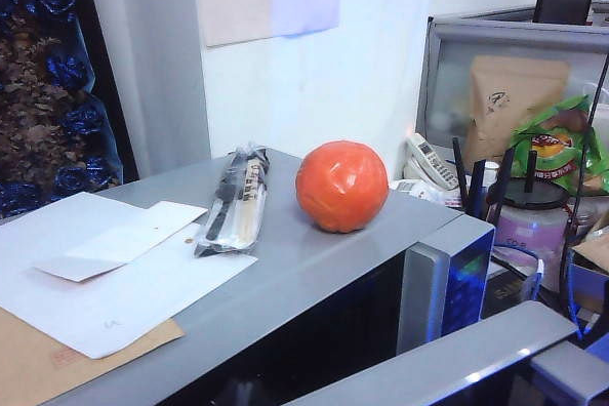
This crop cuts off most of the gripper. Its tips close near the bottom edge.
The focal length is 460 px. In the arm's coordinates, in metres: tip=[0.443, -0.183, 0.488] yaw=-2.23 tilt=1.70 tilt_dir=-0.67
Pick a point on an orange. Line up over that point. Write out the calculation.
Orange: at (342, 186)
Where the gripper would land: below the picture
Offset right in the picture ≈ 0.044 m
Offset up in the picture ≈ 0.257 m
Picture right, in the arm's axes = (cos(yaw), sin(yaw)) = (cos(-2.23), sin(-2.23)) = (-0.612, -0.790)
Picture up, in the arm's axes = (-sin(yaw), cos(yaw)) = (0.790, -0.612)
Move = offset right × picture right + offset up × picture up = 0.044 × (-0.612, -0.790) + 0.257 × (0.790, -0.612) = (0.176, -0.192) m
Goal = tip + move = (0.443, -0.183) + (0.176, -0.192) = (0.619, -0.375) m
Length of the move = √(0.176² + (-0.192)²) = 0.260 m
Lined up to begin with (within 0.02 m)? 0.260 ≥ 0.02, so no
